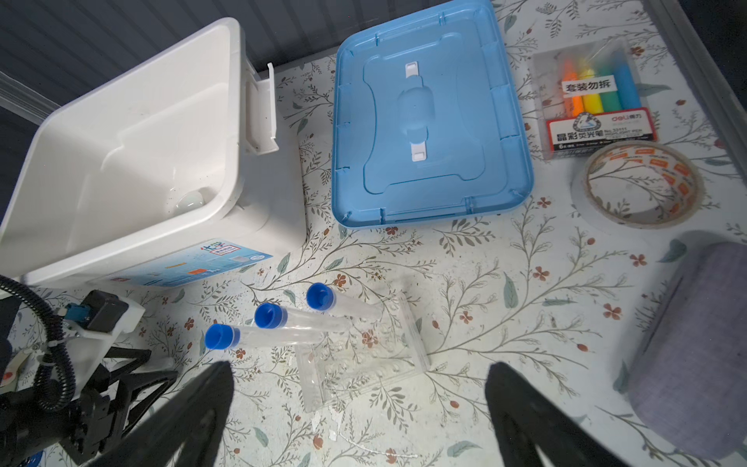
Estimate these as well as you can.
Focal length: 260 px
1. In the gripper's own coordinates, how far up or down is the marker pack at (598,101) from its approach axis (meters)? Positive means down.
-0.073
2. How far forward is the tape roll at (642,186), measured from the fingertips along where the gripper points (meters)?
0.192
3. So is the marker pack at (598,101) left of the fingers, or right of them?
right
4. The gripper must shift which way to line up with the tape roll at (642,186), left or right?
right
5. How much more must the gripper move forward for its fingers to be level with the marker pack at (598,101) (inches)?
10.0
